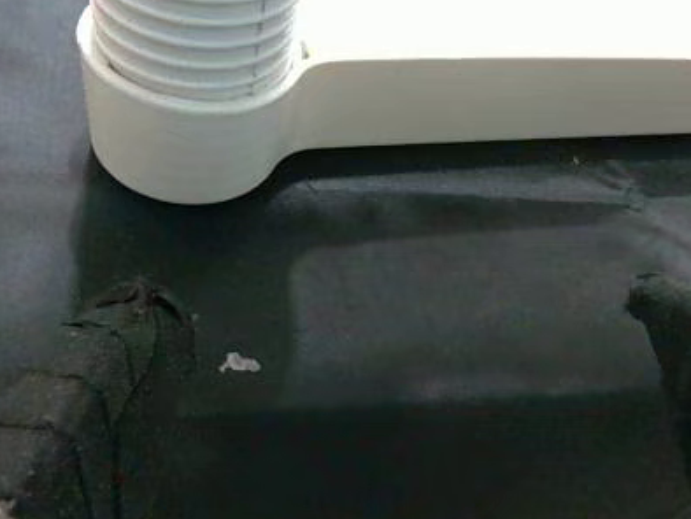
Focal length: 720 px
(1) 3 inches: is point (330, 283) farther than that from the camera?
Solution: yep
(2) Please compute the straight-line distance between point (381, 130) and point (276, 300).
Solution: 2.5 inches
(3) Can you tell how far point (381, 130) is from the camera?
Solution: 7.8 inches
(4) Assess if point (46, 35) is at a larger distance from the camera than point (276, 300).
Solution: yep
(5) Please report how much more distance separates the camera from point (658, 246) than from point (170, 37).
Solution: 2.4 inches
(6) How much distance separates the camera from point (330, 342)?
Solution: 6.4 inches
